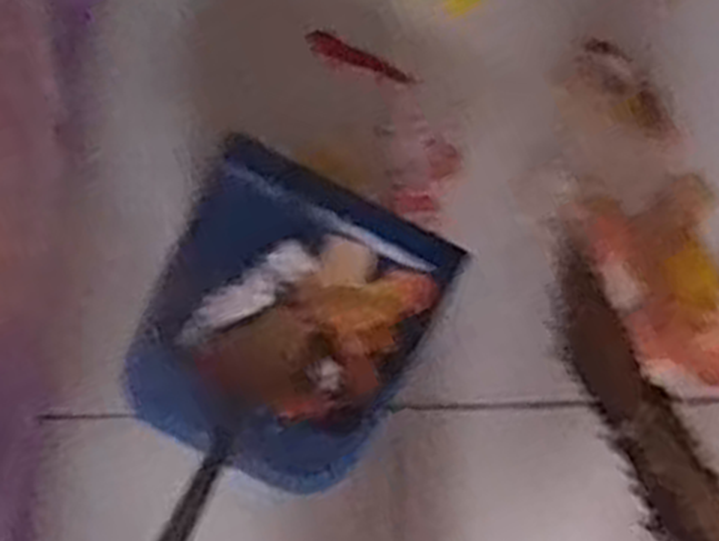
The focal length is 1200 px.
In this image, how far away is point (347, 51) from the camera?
1.281m

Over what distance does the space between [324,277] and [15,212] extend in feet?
1.082

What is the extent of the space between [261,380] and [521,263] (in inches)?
13.23

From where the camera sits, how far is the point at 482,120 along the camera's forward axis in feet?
4.177

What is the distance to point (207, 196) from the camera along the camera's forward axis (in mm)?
1070

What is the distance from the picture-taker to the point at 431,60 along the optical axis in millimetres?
1279

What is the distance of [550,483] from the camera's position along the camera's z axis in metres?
1.217

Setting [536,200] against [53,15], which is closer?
[53,15]

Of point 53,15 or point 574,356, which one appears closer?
point 53,15

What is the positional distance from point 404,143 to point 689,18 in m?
0.345

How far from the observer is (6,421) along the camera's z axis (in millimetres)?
803

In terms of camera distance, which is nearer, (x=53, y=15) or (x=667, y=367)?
(x=53, y=15)

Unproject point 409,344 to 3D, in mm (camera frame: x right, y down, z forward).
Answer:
(44, 65, 1086)

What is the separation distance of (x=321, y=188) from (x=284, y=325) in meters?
0.129

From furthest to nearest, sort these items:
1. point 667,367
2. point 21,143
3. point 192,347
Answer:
point 667,367, point 192,347, point 21,143

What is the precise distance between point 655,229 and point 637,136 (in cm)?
10.2

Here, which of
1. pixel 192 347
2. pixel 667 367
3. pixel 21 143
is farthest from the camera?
pixel 667 367

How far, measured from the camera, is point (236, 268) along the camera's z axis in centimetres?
107.1

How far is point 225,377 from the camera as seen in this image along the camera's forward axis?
1050 millimetres

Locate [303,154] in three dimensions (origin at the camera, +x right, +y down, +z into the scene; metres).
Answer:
(-0.059, -0.125, 1.272)

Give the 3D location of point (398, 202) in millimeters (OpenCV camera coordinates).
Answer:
(41, -72, 1251)

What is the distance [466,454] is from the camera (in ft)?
4.048

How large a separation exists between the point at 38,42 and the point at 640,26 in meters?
0.695
